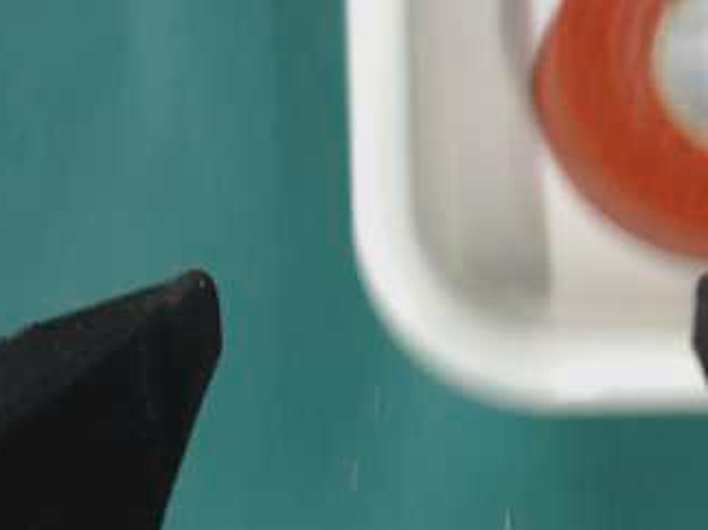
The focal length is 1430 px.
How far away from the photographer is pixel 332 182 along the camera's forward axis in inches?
10.74

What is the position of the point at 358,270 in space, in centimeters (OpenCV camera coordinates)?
(0.1, 0.1, 26.9)

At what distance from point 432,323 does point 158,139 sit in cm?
7.4

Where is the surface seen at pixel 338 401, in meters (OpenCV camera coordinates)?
(-0.003, 0.025, 0.263)

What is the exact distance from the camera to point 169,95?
27.3cm

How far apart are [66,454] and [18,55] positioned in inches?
6.73

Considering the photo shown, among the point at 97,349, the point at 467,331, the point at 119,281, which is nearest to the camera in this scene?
the point at 97,349

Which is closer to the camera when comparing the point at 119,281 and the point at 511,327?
the point at 511,327

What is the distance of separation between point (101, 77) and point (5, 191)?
2.8cm

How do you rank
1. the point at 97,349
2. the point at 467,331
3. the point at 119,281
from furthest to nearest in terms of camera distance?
1. the point at 119,281
2. the point at 467,331
3. the point at 97,349

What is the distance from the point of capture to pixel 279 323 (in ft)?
0.871

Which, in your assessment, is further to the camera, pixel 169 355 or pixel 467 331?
pixel 467 331

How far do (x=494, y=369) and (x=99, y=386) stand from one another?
114mm

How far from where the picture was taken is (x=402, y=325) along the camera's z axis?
22.8 centimetres

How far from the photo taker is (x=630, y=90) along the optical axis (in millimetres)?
263

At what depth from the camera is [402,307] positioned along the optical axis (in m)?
0.227

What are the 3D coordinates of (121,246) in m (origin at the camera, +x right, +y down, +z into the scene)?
(-0.043, -0.003, 0.265)

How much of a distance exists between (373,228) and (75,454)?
0.116 metres

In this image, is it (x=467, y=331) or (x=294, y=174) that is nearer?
(x=467, y=331)

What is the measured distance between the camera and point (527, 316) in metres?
0.268

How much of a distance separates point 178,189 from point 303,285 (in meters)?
0.029

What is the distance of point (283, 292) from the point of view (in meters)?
0.267

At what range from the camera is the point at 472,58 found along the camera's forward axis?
10.99 inches
